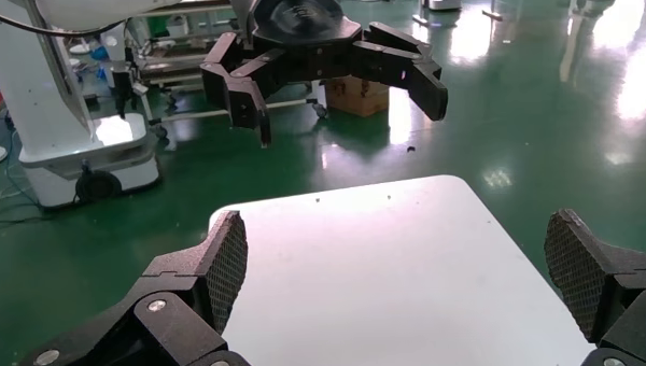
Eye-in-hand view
**In the actual world, the point at <499, 71> is how far from the point at <333, 240> (m)?**
About 3.42 m apart.

**Tell me the distance from the camera to the point at <333, 240>. Use m.**
I'd estimate 0.89 m.

**Is the distance from the camera to the point at <82, 231> smaller than the distance from the camera to the point at <433, 238>? (yes/no)**
no

**Can you tell me which is farther away, the point at <34, 253> or the point at <499, 71>?**
The point at <499, 71> is further.

**Checking: how far is the point at <642, 189> from my camera right now (m)?**
Maybe 2.16 m.

**camera to the point at <89, 236> distance pls
Use m.**
The depth is 2.20 m.

**Estimate how far the point at <89, 236> lies from the point at <82, 231> in the physical scene. Use m.**
Looks like 0.06 m.

